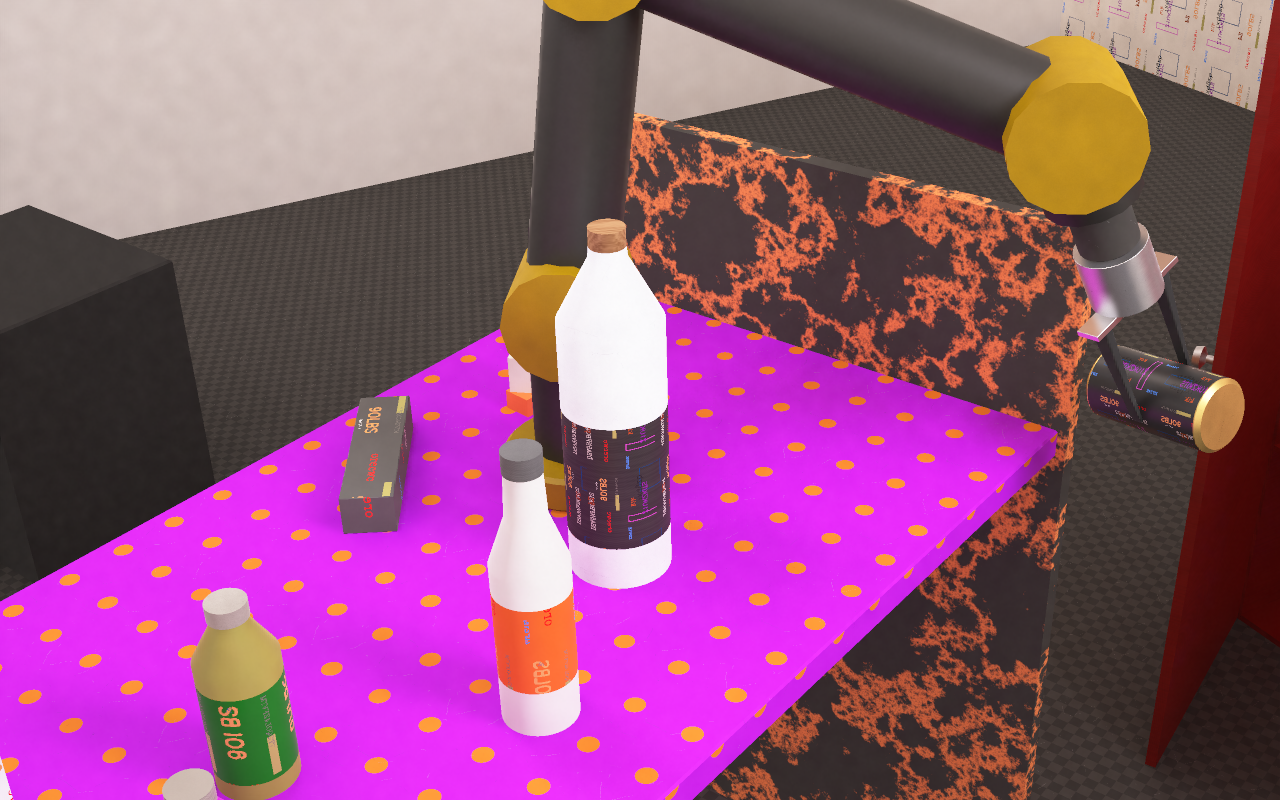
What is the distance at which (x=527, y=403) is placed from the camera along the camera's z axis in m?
1.58

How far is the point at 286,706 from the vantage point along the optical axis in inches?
44.04

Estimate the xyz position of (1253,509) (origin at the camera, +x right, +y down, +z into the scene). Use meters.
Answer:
(0.874, 0.156, 2.263)

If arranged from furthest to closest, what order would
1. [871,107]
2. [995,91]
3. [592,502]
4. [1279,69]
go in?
[871,107], [1279,69], [592,502], [995,91]

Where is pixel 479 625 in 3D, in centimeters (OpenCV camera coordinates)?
(-13.1, 18.4, 129.8)

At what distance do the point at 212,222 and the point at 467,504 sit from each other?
260.2cm

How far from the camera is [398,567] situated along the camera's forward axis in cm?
137.1

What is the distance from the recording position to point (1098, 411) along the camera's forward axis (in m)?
1.42

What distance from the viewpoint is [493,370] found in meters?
1.68

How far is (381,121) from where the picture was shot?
3.96 meters

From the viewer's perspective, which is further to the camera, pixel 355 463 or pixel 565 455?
pixel 355 463

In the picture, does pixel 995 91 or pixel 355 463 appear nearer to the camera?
pixel 995 91

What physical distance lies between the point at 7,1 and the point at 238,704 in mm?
2802

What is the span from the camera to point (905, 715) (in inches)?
71.97

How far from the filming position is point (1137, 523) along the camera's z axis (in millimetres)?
2626

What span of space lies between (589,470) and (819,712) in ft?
2.49

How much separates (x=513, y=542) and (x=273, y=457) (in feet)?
1.66
